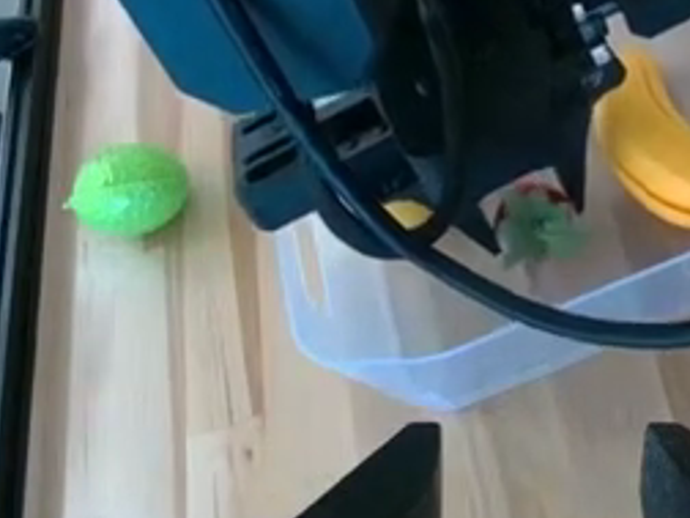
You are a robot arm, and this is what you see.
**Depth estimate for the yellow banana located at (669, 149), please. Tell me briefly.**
33.4 centimetres from the camera.

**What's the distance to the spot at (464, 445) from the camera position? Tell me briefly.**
35.3 centimetres from the camera.

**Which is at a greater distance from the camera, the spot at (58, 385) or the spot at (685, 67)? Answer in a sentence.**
The spot at (58, 385) is more distant.

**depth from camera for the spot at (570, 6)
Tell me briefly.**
Estimated at 27.1 centimetres.

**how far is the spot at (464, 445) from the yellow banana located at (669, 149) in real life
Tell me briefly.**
About 14.3 centimetres.

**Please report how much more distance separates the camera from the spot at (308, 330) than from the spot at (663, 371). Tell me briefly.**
Roughly 7.9 centimetres farther from the camera.

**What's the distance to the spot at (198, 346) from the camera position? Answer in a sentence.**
The depth is 44.2 centimetres.

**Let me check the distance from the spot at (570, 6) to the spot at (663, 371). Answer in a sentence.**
I'd say 14.4 centimetres.

